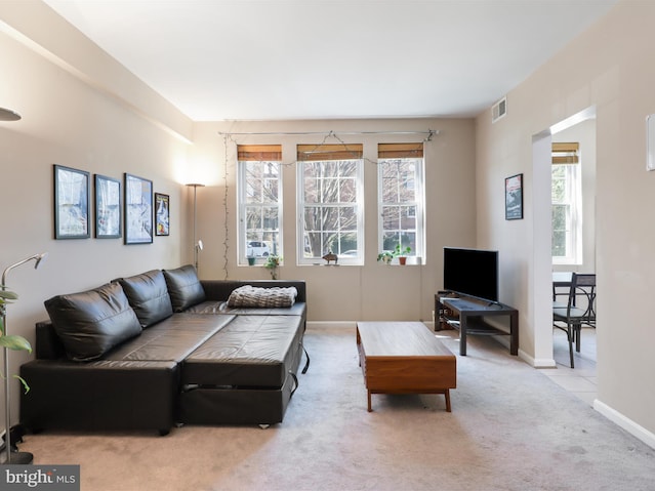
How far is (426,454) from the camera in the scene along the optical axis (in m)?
2.02

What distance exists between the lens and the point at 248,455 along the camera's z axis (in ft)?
6.64

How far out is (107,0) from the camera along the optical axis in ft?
7.55

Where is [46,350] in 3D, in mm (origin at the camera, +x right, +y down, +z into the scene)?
(-1792, 667, 2308)

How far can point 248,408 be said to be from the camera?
2287 mm

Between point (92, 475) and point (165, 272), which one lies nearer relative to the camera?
point (92, 475)

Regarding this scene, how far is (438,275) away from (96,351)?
384 centimetres

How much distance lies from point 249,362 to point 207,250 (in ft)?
9.51

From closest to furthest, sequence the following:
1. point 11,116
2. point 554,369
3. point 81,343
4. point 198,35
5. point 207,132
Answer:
1. point 11,116
2. point 81,343
3. point 198,35
4. point 554,369
5. point 207,132

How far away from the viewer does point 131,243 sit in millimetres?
3508

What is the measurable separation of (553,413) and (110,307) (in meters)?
3.19

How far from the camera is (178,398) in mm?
2296

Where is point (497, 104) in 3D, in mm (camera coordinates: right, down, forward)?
(1926, -1602, 4085)

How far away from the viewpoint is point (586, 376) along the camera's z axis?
3.15 metres

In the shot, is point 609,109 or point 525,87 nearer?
point 609,109

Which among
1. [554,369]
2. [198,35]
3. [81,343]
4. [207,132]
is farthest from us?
[207,132]

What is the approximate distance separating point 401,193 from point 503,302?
1867 mm

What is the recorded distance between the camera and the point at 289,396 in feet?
8.29

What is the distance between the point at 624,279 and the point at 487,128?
2670mm

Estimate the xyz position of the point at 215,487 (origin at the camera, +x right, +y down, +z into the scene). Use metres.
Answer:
(-0.55, 1.18, 1.77)

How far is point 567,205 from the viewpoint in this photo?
4940 millimetres

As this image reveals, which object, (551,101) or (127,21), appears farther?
(551,101)

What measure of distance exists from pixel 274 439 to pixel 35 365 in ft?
4.99
